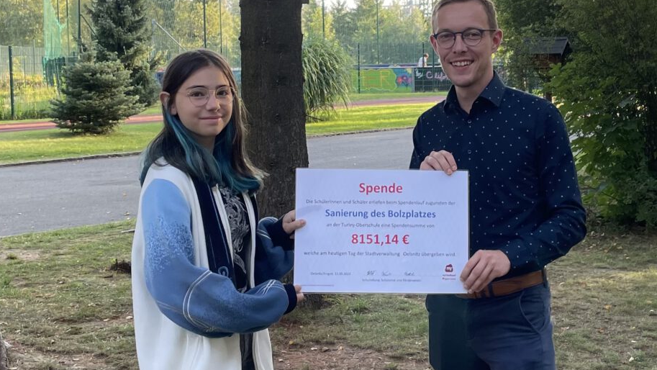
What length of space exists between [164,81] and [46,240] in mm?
7609

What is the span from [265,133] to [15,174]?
11.6 m

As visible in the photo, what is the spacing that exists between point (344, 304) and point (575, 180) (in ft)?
13.5

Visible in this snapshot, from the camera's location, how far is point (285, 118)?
5.97 m

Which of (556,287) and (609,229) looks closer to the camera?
(556,287)

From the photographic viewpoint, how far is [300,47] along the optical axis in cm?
599

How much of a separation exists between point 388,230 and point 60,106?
2246 cm

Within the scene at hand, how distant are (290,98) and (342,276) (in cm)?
340

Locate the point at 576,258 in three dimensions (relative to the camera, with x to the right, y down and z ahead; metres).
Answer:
(2.33, 0.69, 8.40)

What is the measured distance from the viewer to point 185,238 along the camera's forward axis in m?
2.34

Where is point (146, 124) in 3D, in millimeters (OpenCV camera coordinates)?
(-5955, -2036, 30196)

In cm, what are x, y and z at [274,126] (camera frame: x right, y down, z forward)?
(-35, -39, 597)

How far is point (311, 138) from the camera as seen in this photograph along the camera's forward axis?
76.3 feet

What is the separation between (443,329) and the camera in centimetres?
275

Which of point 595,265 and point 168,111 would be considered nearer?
point 168,111

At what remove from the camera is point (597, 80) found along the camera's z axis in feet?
29.7

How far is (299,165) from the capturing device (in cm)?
630

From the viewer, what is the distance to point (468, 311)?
2.66 m

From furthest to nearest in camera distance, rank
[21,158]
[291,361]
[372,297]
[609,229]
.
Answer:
[21,158] → [609,229] → [372,297] → [291,361]

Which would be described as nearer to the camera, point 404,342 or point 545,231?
point 545,231

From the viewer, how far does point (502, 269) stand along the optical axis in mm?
2460

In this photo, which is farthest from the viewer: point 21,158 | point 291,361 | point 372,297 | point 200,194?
point 21,158

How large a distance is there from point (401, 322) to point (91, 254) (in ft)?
12.3
